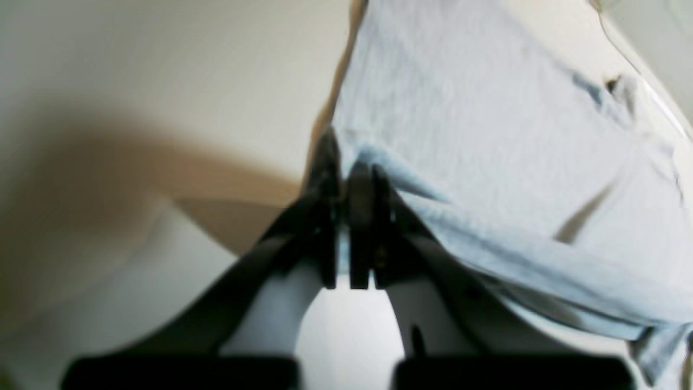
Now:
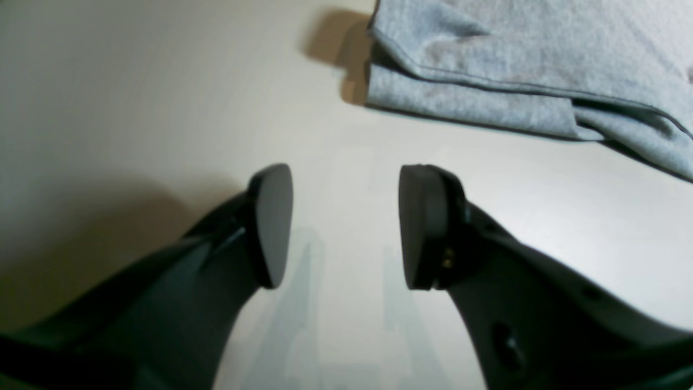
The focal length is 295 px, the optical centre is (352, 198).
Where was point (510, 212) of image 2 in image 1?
hidden
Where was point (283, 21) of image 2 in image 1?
[214, 131]
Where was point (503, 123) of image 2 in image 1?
hidden
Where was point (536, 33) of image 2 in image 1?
[459, 184]
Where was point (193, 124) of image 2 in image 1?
[53, 258]
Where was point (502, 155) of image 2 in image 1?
hidden
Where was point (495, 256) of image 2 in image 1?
on the gripper
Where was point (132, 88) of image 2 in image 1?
out of view
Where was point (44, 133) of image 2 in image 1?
out of view
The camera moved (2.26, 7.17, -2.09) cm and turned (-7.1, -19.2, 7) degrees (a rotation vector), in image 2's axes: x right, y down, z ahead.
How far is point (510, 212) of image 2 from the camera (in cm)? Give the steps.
Match in image 1: hidden, so can't triangulate
Depth ≈ 20.0 cm
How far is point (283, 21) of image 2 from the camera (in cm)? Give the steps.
Match in image 1: (214, 131)
Lens distortion: small
With the camera's turn undone = (214, 131) rotated by (7.1, 19.2, -7) degrees = (311, 110)
Parallax in y = 110 - 21 = 89 px
Pixels from centre = 110 - 198 = -88 px
Depth = (focal length · move down - pixels from centre · move ahead) / parallax = (295 · 7.17 - (-88) · (-2.09)) / 89 = (2115.15 - 183.92) / 89 = 1931.23 / 89 = 21.7 cm
